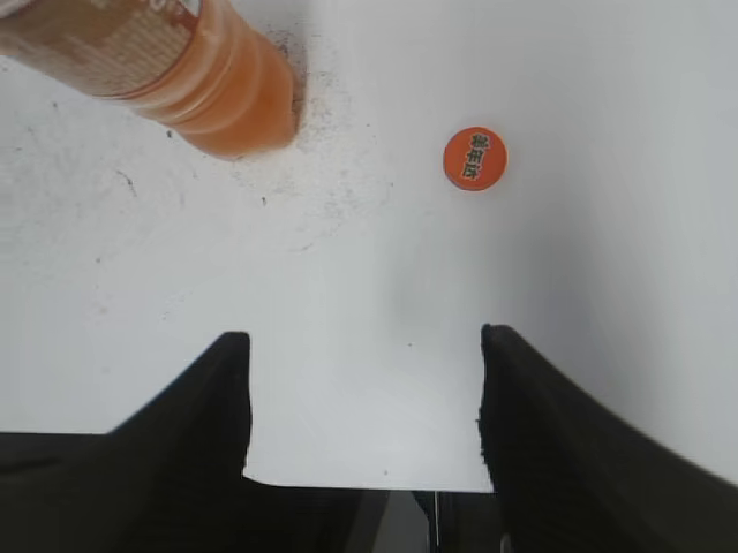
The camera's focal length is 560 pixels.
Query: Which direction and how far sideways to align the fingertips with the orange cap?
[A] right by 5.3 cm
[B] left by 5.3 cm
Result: A
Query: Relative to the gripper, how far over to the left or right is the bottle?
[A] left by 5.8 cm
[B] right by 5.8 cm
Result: A
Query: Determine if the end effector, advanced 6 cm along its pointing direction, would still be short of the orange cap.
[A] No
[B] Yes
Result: B
